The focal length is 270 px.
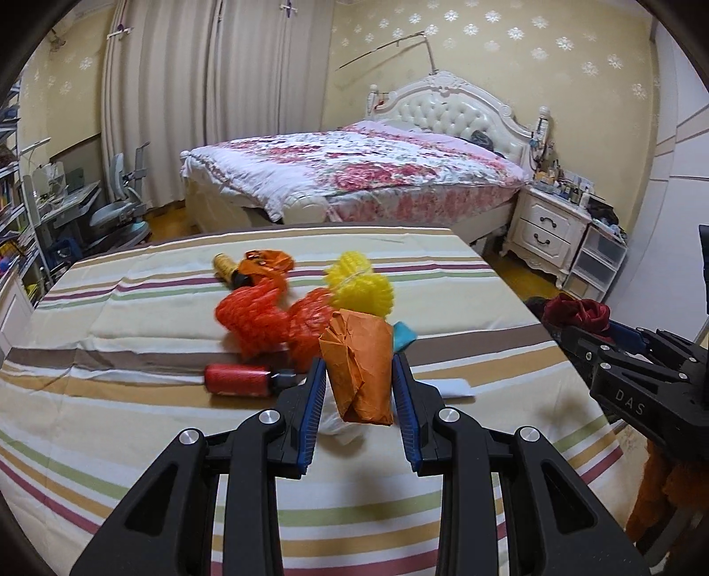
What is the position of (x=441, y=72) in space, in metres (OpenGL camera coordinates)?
(0.736, 2.005, -1.711)

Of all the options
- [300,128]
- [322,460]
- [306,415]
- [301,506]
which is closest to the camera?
[306,415]

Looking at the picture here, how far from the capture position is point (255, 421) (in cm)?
7.3

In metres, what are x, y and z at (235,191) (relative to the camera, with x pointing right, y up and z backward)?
(-0.362, 0.316, -0.704)

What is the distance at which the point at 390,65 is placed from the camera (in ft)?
6.835

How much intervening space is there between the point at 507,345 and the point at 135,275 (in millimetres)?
481

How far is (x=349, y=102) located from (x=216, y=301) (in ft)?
11.032

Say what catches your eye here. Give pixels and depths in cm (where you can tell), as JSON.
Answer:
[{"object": "crumpled orange paper bag", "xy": [359, 367], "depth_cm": 11.2}, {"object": "grey desk chair", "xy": [119, 212]}]

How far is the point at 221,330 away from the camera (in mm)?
236

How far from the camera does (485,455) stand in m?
0.058

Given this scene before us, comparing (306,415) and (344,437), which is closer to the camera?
(306,415)

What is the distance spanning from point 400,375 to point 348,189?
0.627 metres

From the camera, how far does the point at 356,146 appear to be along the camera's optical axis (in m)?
1.269

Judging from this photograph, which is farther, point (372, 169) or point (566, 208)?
point (566, 208)

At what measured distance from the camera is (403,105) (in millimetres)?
2151

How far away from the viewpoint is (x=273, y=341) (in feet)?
0.649

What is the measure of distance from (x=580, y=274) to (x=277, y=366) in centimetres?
195.6

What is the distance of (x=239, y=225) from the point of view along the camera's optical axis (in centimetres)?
87.7
